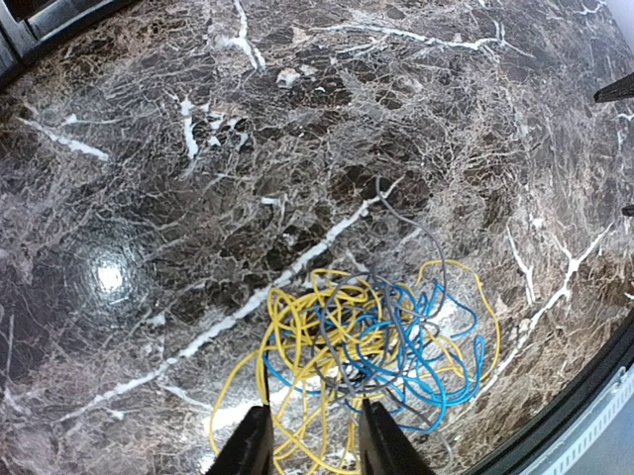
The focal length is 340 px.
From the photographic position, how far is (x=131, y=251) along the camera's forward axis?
0.583 feet

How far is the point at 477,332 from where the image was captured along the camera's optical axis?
22.1 cm

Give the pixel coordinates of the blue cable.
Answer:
[441, 389]

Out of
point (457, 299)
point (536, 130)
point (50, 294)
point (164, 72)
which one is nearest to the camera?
point (50, 294)

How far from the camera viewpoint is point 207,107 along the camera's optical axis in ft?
0.62

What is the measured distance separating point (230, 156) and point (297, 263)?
0.243 feet

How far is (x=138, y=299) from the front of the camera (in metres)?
0.18

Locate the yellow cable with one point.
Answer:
[282, 341]

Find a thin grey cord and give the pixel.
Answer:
[401, 217]

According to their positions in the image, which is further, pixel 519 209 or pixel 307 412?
pixel 519 209

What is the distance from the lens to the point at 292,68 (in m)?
0.20

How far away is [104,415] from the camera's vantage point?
168mm

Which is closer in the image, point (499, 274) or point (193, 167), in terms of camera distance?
point (193, 167)

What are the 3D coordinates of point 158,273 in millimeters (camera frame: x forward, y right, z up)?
(181, -86, -20)

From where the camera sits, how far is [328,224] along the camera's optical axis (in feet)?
0.66

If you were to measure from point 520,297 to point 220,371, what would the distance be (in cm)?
22.6

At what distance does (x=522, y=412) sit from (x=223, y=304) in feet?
0.87

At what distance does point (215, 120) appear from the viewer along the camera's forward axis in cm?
19.1

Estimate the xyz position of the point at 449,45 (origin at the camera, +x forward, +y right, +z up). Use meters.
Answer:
(0.230, 0.114, 0.158)

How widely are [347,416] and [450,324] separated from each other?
0.09 meters
